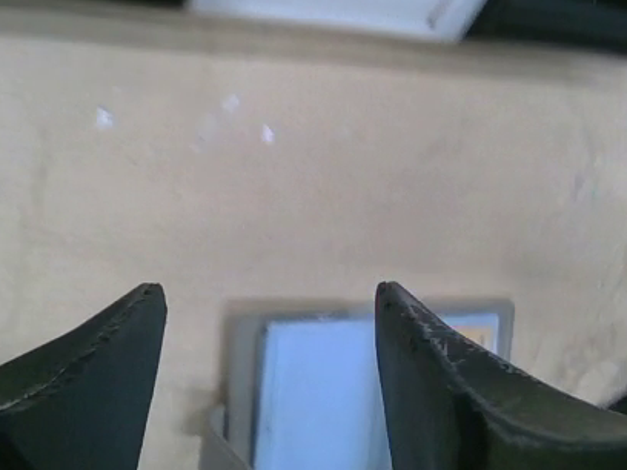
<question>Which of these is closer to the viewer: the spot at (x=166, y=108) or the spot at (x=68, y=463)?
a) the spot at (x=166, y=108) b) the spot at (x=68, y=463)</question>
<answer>b</answer>
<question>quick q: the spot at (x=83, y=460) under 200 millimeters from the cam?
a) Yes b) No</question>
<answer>a</answer>
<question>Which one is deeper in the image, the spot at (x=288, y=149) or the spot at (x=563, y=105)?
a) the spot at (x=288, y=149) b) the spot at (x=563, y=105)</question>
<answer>b</answer>
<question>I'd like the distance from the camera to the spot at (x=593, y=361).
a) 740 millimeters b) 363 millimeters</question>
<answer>b</answer>
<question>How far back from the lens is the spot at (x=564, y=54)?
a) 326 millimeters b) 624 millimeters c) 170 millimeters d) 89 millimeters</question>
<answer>a</answer>
